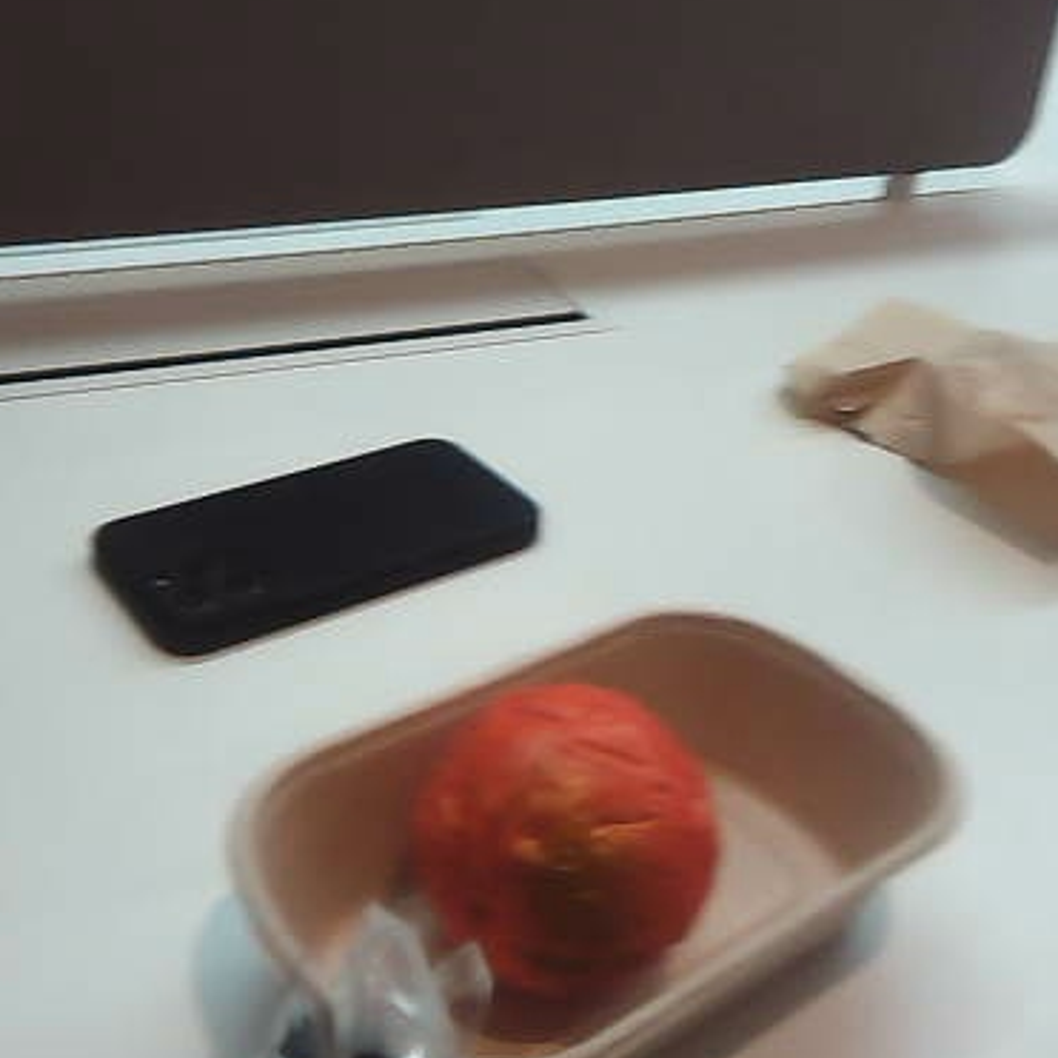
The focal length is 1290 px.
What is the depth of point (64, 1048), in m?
0.313
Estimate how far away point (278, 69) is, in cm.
69.3
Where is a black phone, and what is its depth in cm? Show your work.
Location: (320, 546)
Edges: (119, 599), (521, 491)
Size in the image = √((521 - 119)² + (599 - 491)²) = 416 px
Actual size ≈ 16.7 cm
Depth = focal length × actual size / size in the image = 1290 × 16.7 / 416 = 51.8 cm
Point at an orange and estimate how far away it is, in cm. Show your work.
Location: (566, 836)
Edges: (466, 719), (664, 955)
Size in the image = √((664 - 466)² + (955 - 719)²) = 308 px
Actual size ≈ 7.3 cm
Depth = focal length × actual size / size in the image = 1290 × 7.3 / 308 = 30.6 cm
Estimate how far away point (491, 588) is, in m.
0.487
